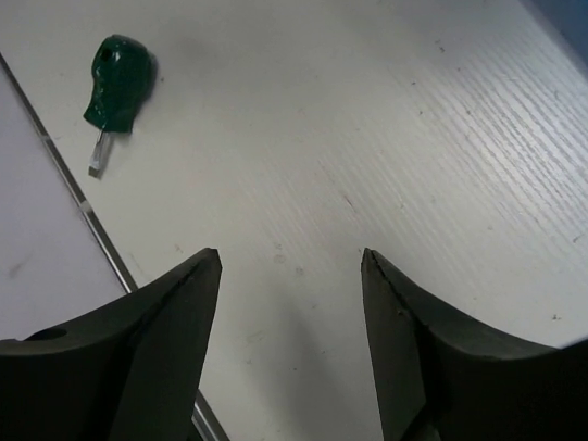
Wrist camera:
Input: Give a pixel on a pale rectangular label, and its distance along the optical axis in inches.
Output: Not in frame.
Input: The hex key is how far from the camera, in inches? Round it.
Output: Not visible.
Input: Find a green screwdriver. Give the pixel, then the depth in inches.
Output: (117, 82), 10 inches
Input: Work out how far the table near (449, 163) is from the camera's viewpoint. Report lengths in inches. Round it.
Output: 9 inches.
